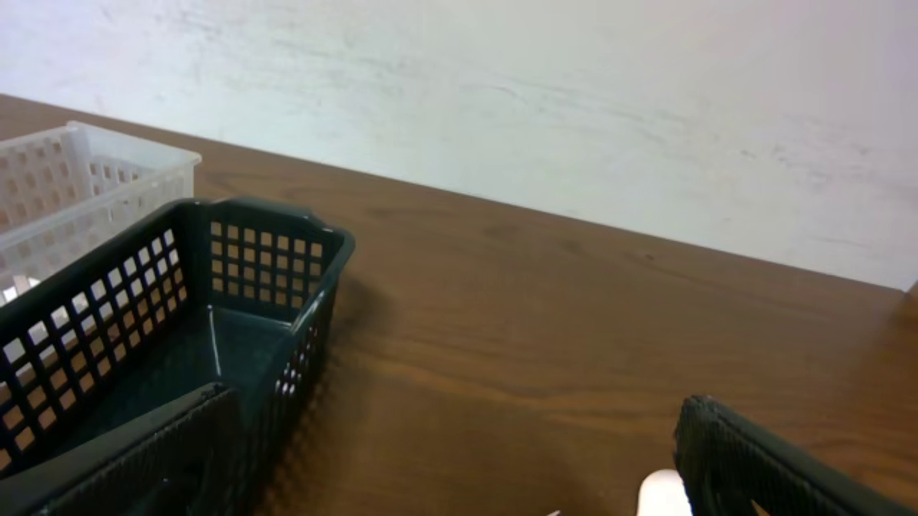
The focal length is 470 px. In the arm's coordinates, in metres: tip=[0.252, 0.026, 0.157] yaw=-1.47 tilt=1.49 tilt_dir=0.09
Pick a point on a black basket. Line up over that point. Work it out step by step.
Black basket: pixel (187, 310)
Where the gripper would land: below the image
Offset right in the image ~ -0.182 m
Offset up in the image ~ 0.211 m
Image right, in the arm's axes = (cos(yaw), sin(yaw)) = (cos(-1.47), sin(-1.47)) = (0.101, -0.995)
Image up, in the arm's axes = (-sin(yaw), cos(yaw)) = (0.995, 0.101)
Move = offset right * image right + offset up * image up = -0.182 * (0.101, -0.995) + 0.211 * (0.995, 0.101) = (0.192, 0.202) m
Target = tip + move = (0.252, 0.026) + (0.192, 0.202) = (0.444, 0.228) m
Length of the move = sqrt(0.192**2 + 0.202**2) = 0.279 m
Lined up to begin with (within 0.02 m)? 0.279 >= 0.02, so no
